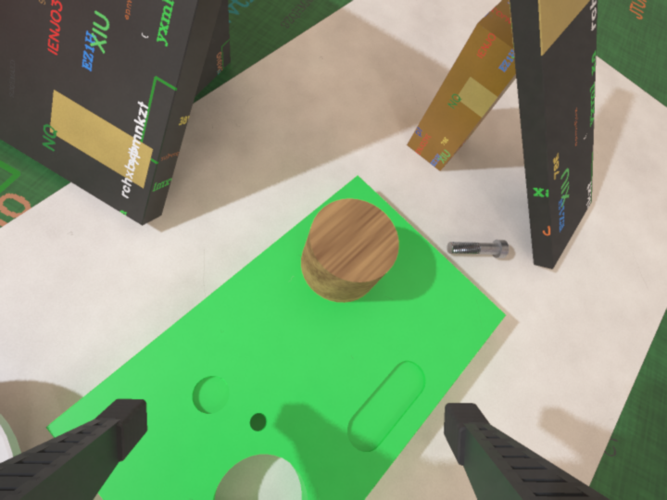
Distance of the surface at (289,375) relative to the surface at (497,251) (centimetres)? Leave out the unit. 16
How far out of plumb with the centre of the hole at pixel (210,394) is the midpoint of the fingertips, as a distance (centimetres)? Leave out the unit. 3
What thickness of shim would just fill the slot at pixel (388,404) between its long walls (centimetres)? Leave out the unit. 2
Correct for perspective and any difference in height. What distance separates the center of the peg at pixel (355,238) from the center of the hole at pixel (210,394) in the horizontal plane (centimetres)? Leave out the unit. 9
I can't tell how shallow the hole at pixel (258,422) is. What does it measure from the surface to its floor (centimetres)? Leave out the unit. 1
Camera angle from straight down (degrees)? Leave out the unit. 25
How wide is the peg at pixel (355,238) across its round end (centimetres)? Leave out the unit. 4
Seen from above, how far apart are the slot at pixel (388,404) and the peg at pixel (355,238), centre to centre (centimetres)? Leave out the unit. 8
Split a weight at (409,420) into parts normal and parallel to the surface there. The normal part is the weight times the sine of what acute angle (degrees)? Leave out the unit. 90
